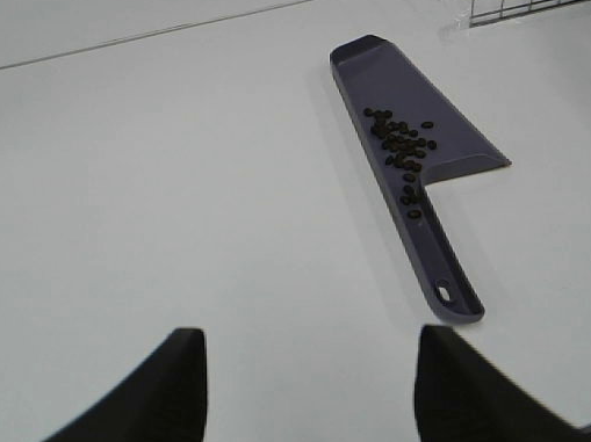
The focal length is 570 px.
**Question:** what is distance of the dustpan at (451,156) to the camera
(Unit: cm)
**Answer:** 51.5 centimetres.

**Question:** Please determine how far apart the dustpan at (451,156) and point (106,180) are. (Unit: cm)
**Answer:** 31.8 centimetres.

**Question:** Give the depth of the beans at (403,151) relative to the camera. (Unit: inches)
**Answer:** 20.4 inches.

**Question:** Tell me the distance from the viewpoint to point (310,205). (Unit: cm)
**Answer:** 49.6 centimetres.

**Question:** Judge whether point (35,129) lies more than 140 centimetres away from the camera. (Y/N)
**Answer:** N.

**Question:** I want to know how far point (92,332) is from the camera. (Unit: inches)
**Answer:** 17.1 inches.

